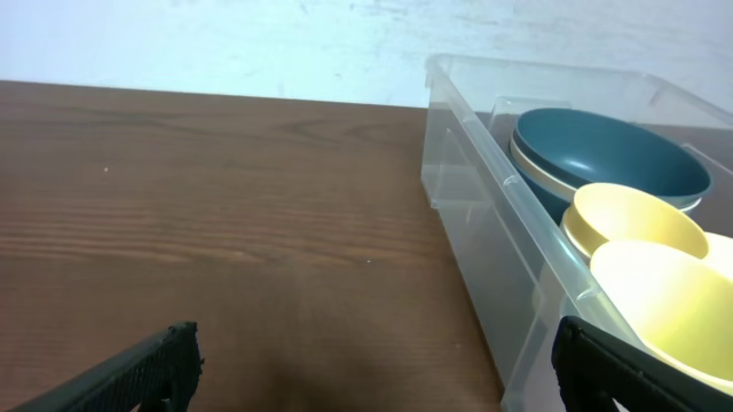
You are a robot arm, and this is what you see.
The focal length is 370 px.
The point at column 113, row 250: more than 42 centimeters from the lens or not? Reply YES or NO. NO.
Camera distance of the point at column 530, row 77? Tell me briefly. Close to 40.0 centimeters.
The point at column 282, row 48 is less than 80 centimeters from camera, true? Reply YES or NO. YES.
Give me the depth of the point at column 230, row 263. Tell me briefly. 31.0 centimeters, roughly.
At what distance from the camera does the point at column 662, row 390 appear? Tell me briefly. Estimated at 6.0 centimeters.
